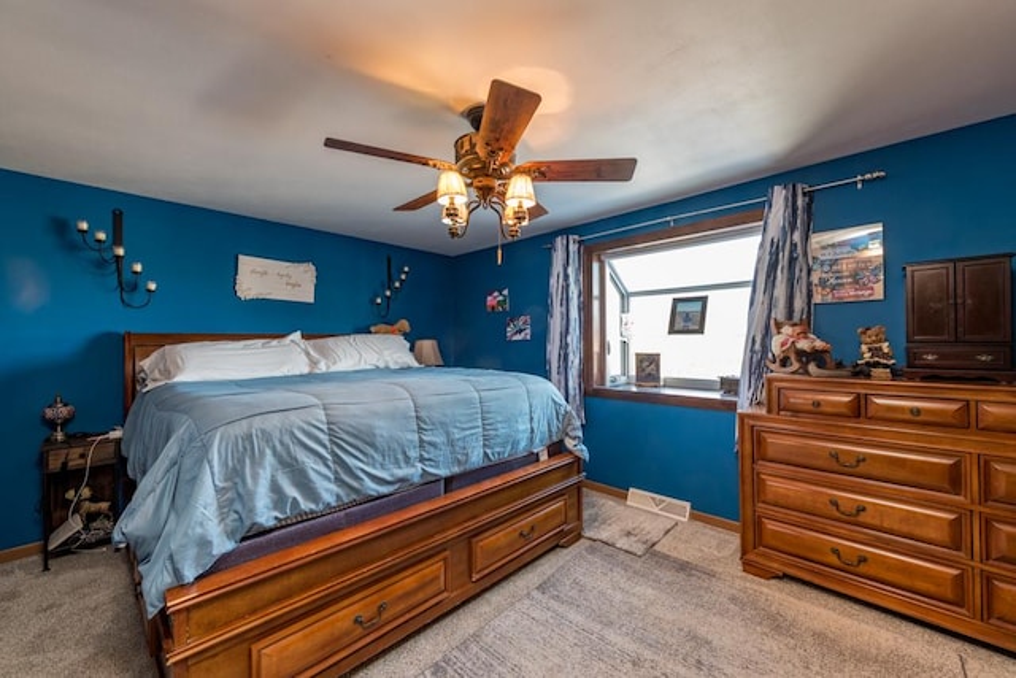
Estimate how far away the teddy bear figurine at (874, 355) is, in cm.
209.6
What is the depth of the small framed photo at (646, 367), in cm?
355.0
